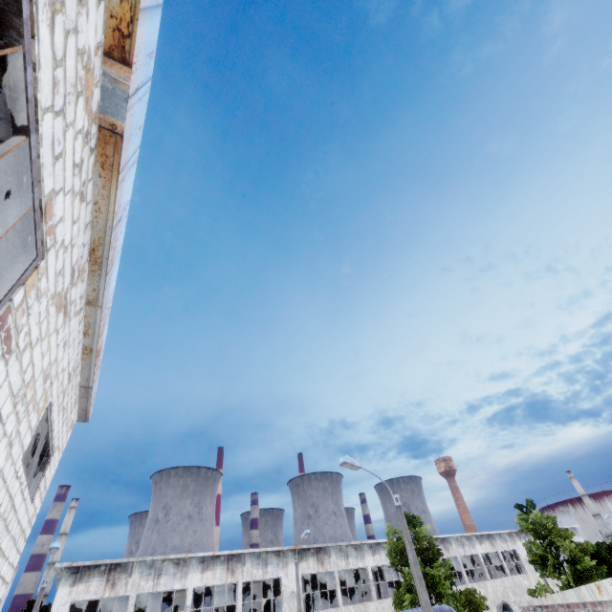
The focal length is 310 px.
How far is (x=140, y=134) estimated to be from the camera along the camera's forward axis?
16.5ft

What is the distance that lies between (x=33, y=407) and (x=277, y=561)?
32.2 meters

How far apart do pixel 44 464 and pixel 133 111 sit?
7.95 meters

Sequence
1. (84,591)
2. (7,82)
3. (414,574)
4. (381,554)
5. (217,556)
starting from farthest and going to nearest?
1. (381,554)
2. (217,556)
3. (84,591)
4. (414,574)
5. (7,82)

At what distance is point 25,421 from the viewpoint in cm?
460

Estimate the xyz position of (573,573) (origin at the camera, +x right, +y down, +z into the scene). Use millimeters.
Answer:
(17728, 17728, 20297)

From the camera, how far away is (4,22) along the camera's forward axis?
6.98 ft

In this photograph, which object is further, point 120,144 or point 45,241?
point 120,144

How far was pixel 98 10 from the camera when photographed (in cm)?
311

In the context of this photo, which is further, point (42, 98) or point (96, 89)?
point (96, 89)

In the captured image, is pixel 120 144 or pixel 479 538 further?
pixel 479 538

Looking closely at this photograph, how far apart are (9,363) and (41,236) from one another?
1.49 metres

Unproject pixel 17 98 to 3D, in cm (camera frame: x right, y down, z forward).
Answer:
(-229, -165, 243)

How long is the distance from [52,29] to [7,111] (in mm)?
758

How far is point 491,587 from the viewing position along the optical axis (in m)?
36.9

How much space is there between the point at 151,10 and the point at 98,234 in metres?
3.20

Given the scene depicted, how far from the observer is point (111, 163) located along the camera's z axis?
434 centimetres

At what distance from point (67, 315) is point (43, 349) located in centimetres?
85

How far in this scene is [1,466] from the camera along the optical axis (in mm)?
4160

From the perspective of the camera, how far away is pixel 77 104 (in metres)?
3.26

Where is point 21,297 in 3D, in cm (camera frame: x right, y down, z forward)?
(-305, -9, 328)

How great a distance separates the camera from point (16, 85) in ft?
7.79

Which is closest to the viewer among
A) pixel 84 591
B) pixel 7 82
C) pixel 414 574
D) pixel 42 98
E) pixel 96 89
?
pixel 7 82
